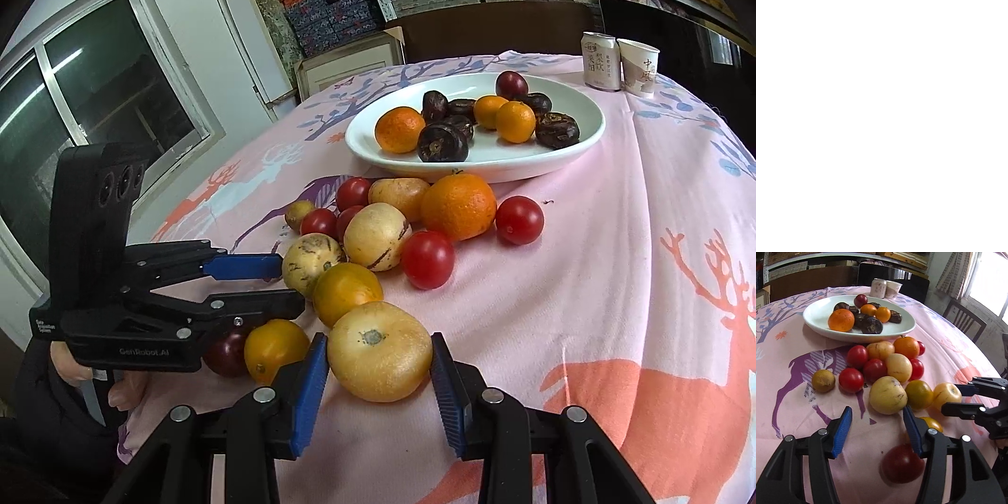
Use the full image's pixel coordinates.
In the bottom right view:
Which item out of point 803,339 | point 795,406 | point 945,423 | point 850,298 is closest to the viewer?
point 795,406

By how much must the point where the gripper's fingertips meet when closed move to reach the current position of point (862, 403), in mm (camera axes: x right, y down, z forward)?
(-18, -7, 7)

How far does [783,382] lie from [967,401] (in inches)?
11.49

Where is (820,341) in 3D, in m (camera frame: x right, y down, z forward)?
(-0.109, -0.065, 0.186)

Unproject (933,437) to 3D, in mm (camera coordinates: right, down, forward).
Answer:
(35, 40, 68)

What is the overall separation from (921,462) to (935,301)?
1793mm

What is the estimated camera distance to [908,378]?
0.481 ft

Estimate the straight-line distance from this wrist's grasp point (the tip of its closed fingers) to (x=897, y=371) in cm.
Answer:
5.1

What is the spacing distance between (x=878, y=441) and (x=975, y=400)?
0.19 metres

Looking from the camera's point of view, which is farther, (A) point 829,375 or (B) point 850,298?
(B) point 850,298

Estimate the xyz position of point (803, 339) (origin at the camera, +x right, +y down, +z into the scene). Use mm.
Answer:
(-146, -74, 181)

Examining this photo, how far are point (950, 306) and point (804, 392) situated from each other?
3.521 feet

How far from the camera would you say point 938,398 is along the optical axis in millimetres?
130

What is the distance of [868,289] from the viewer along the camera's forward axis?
502 mm

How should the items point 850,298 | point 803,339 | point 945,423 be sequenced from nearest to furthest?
point 945,423
point 803,339
point 850,298

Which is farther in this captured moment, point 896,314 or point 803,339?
point 896,314

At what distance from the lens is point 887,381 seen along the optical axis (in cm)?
12.0

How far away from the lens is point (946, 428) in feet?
0.43

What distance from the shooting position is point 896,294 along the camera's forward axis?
0.44 meters

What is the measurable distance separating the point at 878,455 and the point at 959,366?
24.2 centimetres

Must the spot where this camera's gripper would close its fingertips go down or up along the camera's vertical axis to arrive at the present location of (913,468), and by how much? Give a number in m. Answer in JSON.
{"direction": "down", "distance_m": 0.037}

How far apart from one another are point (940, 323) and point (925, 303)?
1.44m

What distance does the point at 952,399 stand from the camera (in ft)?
0.40

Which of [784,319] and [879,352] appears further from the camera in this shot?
[784,319]

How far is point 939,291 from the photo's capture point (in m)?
1.14

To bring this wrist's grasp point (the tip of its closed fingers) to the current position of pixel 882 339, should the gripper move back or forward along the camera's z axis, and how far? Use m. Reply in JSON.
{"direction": "forward", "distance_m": 0.047}

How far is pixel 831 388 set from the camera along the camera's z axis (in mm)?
130
